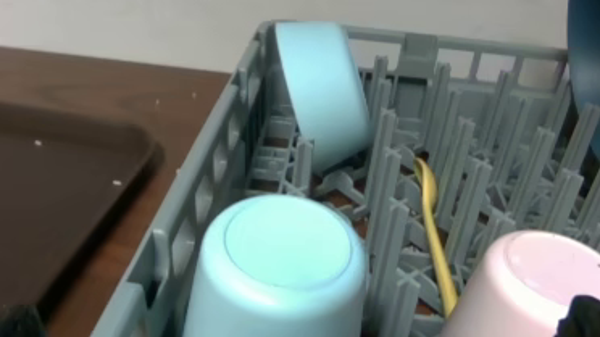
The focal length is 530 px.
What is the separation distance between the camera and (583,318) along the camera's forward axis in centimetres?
8.9

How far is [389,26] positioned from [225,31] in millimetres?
187

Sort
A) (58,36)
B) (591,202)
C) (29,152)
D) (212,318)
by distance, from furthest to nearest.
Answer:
(58,36) > (29,152) > (591,202) > (212,318)

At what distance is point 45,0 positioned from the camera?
60.8cm

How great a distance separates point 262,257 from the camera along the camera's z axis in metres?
0.173

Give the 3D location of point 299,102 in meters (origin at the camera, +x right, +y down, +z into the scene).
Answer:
(-0.001, -0.044, 0.348)

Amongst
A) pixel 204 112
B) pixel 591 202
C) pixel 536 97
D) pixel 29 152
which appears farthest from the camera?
pixel 204 112

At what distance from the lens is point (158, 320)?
0.727ft

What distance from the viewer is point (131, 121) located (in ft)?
1.667

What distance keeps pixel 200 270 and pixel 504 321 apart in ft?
0.377

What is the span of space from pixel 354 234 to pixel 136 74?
482 mm

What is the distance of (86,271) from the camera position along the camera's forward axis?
335 millimetres

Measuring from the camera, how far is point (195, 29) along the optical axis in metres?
0.603

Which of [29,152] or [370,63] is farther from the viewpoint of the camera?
[370,63]

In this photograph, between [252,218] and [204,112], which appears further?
[204,112]

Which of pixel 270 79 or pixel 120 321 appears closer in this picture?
pixel 120 321

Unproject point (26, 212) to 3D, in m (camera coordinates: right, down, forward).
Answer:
(-0.198, 0.031, 0.375)

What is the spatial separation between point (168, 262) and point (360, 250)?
0.295ft

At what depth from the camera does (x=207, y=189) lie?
295mm

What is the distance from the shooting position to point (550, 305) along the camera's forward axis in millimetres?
193

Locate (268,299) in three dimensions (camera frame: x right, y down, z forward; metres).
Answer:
(-0.010, 0.040, 0.162)

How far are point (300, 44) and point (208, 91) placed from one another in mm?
242

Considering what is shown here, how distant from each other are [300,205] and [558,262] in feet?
0.354
